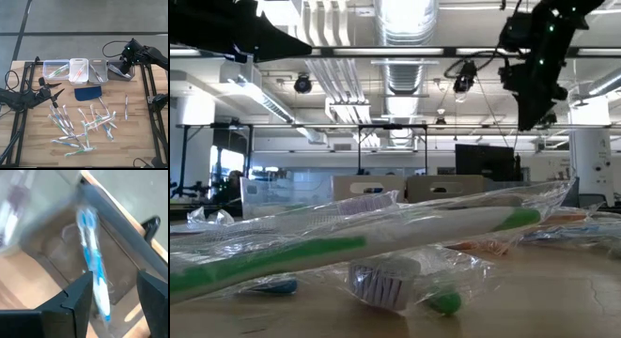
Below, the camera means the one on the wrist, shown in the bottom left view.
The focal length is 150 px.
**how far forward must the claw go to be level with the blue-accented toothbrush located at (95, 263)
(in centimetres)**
Approx. 13.2 centimetres.

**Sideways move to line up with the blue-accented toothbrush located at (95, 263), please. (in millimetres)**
Maybe 25 millimetres left.

